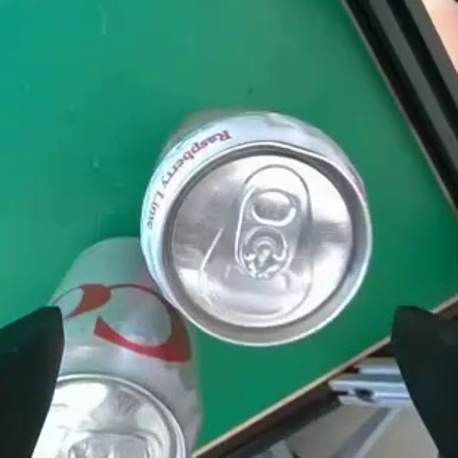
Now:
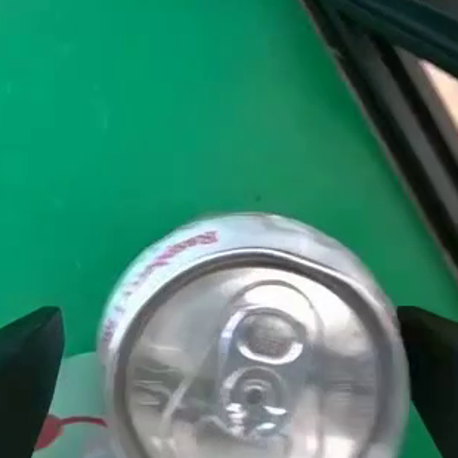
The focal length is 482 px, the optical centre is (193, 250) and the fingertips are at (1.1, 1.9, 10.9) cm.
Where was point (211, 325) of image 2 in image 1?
[230, 201]
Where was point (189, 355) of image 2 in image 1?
[215, 224]
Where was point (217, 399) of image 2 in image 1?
[237, 253]
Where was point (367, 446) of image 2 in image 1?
[343, 277]
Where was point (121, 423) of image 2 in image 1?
[169, 275]
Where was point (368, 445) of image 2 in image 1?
[344, 276]
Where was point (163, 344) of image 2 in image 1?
[195, 218]
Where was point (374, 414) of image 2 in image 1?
[348, 255]
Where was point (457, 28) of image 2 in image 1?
out of view
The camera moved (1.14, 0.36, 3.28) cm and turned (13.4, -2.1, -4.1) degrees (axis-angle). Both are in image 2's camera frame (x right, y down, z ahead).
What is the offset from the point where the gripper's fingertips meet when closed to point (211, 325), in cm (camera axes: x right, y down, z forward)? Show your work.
In image 1: (230, 201)
Lens distortion: small
Without the rotation = (230, 201) rotated by (-13.4, 2.1, 4.1) degrees = (247, 318)
Shift in x = 247 − 211 = 36 px
Pixels from centre = 247 − 193 = 54 px
Depth = (focal length × move right − pixels from centre × move ahead) ÷ shift = (482 × 1.14 − 54 × 3.28) ÷ 36 = (549.48 − 177.12) ÷ 36 = 372.36 ÷ 36 = 10.3 cm
Right of the camera = (x − centre x) × depth ÷ focal length = (211 − 193) × 10.3 ÷ 482 = 0.4 cm
Down from the camera = (y − centre y) × depth ÷ focal length = (325 − 250) × 10.3 ÷ 482 = 1.6 cm
From the fingertips = (right, down, depth) − fingertips = (0.4, 1.6, 10.3) − (1.1, 1.9, 10.9) = (-0.7, -0.3, -0.6) cm
If I closed now, would that point be between the fingertips? yes
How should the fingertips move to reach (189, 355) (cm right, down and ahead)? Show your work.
In image 1: (215, 224)
Lens distortion: small
Without the rotation = (215, 224) rotated by (-13.4, 2.1, 4.1) degrees = (231, 340)
Shift in x = 231 − 189 = 42 px
Pixels from centre = 231 − 193 = 38 px
Depth = (focal length × move right − pixels from centre × move ahead) ÷ shift = (482 × 1.14 − 38 × 3.28) ÷ 42 = (549.48 − 124.64) ÷ 42 = 424.84 ÷ 42 = 10.1 cm
Right of the camera = (x − centre x) × depth ÷ focal length = (189 − 193) × 10.1 ÷ 482 = -0.1 cm
Down from the camera = (y − centre y) × depth ÷ focal length = (355 − 250) × 10.1 ÷ 482 = 2.2 cm
From the fingertips = (right, down, depth) − fingertips = (-0.1, 2.2, 10.1) − (1.1, 1.9, 10.9) = (-1.2, 0.3, -0.8) cm
If I closed now, would that point be between the fingertips? yes
